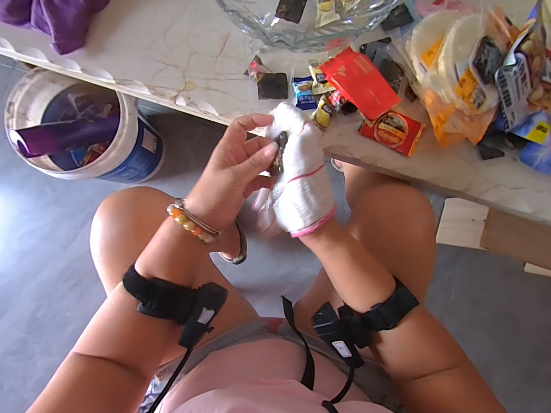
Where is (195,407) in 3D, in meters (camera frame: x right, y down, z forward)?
(-0.061, 0.153, 0.186)

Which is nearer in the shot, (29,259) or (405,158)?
(405,158)

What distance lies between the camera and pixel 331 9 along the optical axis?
30.0 centimetres

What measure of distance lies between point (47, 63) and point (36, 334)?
33.16 inches

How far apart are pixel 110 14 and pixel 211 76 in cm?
16.7

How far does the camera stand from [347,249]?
252 mm

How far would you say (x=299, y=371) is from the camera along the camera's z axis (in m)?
0.28

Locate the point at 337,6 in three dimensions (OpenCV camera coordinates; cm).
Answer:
(7.8, -25.1, 30.6)

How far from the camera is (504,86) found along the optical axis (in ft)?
0.87

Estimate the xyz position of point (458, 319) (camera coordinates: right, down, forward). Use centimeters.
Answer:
(58.2, 35.8, 77.6)

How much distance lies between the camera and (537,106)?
0.30 m

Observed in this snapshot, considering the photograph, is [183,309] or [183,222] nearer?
[183,222]

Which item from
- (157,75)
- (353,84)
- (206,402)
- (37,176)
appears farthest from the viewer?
(37,176)

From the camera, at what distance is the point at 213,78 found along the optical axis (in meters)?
0.34

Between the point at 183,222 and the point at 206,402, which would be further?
the point at 183,222

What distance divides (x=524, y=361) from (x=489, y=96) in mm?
996

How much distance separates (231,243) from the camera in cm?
65.3

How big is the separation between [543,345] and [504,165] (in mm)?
893

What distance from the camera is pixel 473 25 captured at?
0.872 feet

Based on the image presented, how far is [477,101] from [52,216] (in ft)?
3.59

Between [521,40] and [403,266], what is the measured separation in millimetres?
277

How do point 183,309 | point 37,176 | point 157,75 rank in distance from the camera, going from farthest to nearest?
point 37,176 > point 157,75 > point 183,309

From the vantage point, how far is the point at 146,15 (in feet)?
1.12
